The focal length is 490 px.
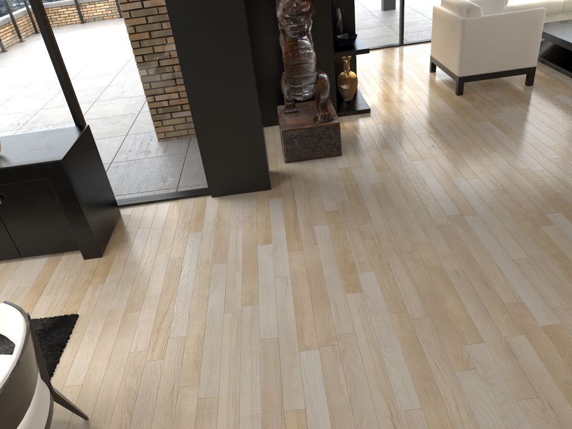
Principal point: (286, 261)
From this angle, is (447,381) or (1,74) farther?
(1,74)

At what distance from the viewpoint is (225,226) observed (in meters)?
3.60

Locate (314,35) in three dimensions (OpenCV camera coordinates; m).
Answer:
(0.27, -2.15, 4.68)

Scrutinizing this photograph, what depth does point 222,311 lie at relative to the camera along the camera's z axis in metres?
2.83

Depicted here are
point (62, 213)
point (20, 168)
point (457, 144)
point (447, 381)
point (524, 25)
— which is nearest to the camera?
point (447, 381)

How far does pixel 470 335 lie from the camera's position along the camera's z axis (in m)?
2.45

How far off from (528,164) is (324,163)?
1.61 m

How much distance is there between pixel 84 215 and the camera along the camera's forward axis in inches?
128

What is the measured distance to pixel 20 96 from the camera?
355 cm

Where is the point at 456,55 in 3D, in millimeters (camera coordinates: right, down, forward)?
(1764, -2144, 5115)

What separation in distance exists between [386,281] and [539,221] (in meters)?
1.16

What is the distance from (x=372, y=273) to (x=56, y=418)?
1843 mm

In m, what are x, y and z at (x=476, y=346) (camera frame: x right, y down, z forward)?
(0.92, 0.41, 2.39)

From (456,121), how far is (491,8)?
1.96m

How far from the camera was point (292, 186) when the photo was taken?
3.98 meters

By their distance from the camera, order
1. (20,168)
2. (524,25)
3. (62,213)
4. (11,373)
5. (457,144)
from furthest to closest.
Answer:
(524,25) → (457,144) → (62,213) → (20,168) → (11,373)

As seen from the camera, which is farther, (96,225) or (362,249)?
(96,225)

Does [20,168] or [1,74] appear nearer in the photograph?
[20,168]

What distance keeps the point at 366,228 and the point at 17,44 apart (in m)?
2.68

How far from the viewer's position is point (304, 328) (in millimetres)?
2634

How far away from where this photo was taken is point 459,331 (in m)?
2.48

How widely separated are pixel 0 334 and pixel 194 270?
3.85ft

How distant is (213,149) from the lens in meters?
3.76
